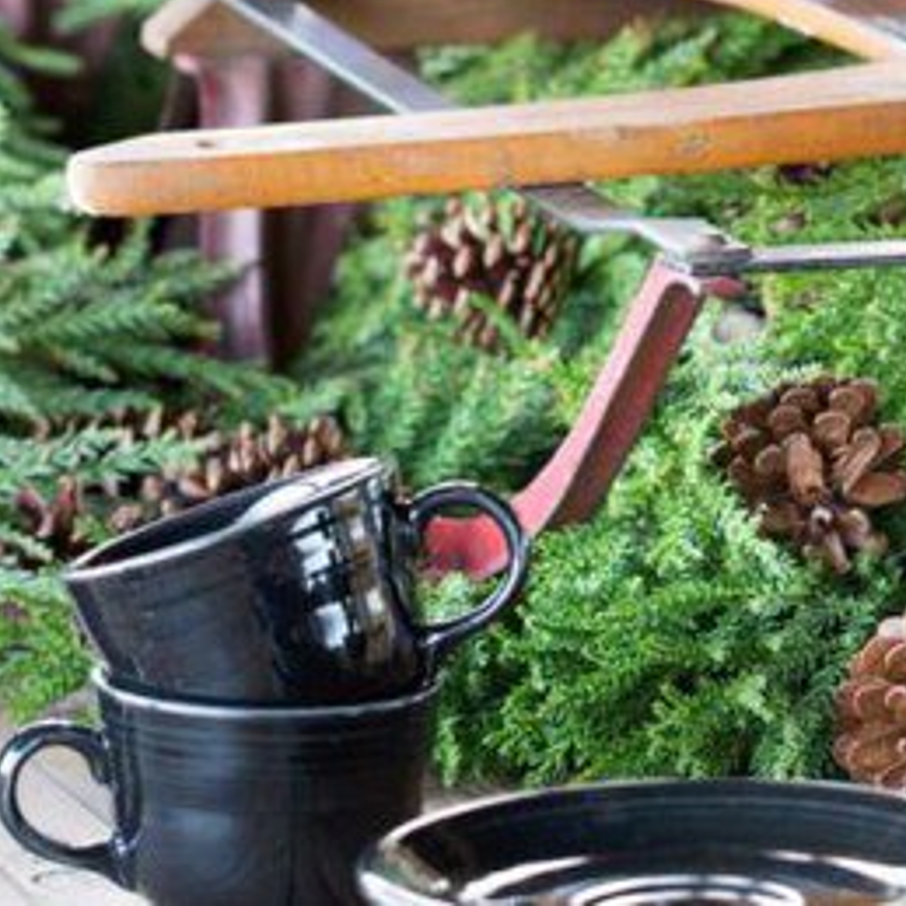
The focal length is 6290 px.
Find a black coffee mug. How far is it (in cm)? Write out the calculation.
Location: (285, 589)
Edge pixels: (82, 620), (526, 554)
Apparent size = √((526 - 82)² + (620 - 554)²) = 449 px
Physical size ≈ 11.3 cm
Distance from the camera = focal length × physical size / apparent size = 6290 × 11.3 / 449 = 158.3 cm
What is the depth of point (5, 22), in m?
2.242
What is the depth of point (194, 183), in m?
1.744
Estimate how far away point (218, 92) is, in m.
2.031
